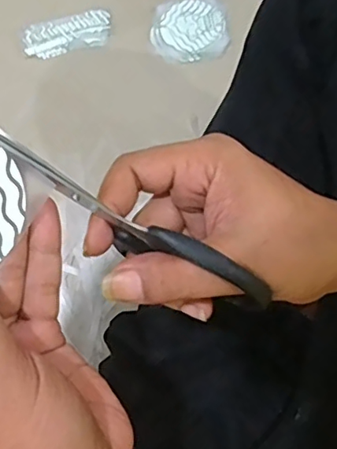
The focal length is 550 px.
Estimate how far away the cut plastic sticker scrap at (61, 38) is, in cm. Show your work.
Opposite edges: (22, 45), (111, 23)
True size ≈ 11.4 cm
Size in pixels = sqrt((111 - 22)^2 + (45 - 23)^2) = 92 px
Depth = focal length * true size / size in pixels = 550 * 11.4 / 92 = 68.2 cm
